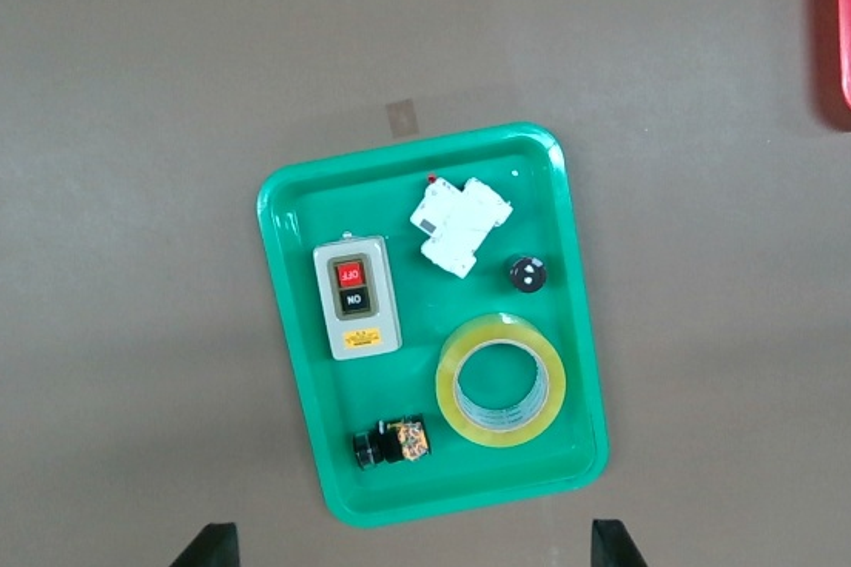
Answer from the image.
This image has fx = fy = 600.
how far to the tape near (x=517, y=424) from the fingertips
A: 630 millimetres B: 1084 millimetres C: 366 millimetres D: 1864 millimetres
C
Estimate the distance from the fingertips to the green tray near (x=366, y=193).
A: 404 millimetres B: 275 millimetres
A
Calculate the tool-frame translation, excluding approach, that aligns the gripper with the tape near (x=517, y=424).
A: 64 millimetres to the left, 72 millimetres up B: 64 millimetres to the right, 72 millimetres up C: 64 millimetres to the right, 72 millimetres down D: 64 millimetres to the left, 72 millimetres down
C
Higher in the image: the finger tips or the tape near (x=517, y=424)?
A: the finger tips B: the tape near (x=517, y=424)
B
